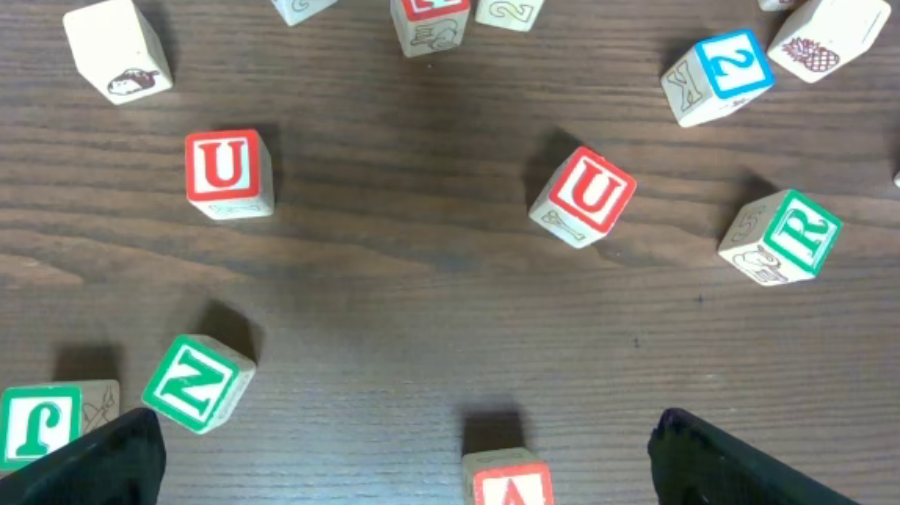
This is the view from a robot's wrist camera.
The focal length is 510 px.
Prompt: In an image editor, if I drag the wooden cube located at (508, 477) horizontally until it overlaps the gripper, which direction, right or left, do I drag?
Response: left

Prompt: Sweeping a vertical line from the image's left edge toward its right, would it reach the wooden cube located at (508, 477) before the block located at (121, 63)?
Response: no

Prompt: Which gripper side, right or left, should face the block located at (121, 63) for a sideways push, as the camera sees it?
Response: left

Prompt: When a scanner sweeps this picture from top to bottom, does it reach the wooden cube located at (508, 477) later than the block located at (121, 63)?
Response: yes

